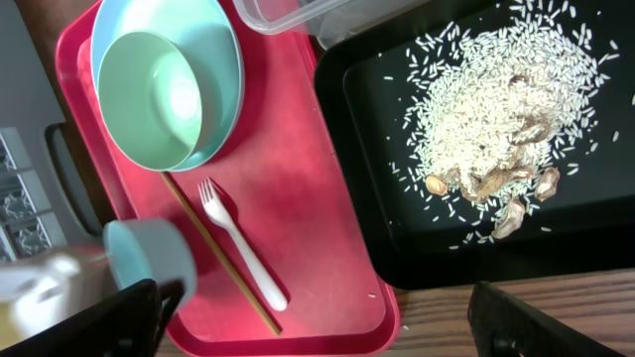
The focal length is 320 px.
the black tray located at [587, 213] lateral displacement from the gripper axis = 18.7 cm to the right
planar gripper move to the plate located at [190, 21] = 11.5 cm to the left, then 8.0 cm up
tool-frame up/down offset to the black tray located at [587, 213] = 4.2 cm down
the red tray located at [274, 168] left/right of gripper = left
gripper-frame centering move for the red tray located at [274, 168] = 3.9 cm to the left, then 4.6 cm down
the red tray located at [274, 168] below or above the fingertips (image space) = above
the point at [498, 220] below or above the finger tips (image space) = above
